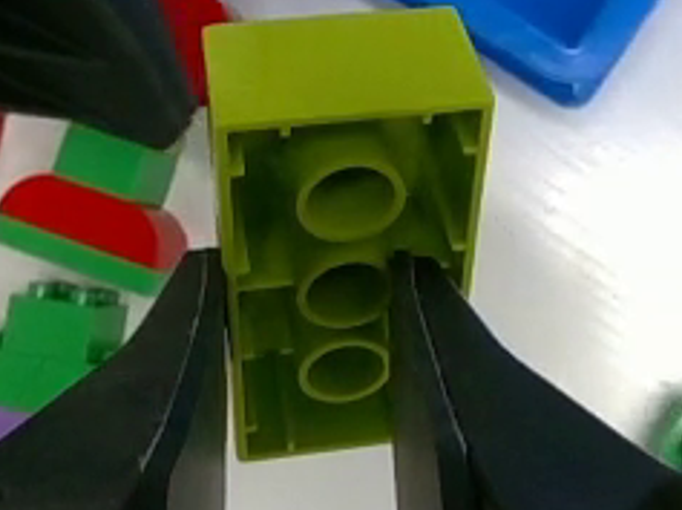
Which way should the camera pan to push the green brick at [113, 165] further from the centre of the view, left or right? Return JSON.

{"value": "right"}

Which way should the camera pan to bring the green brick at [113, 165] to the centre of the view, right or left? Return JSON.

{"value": "left"}

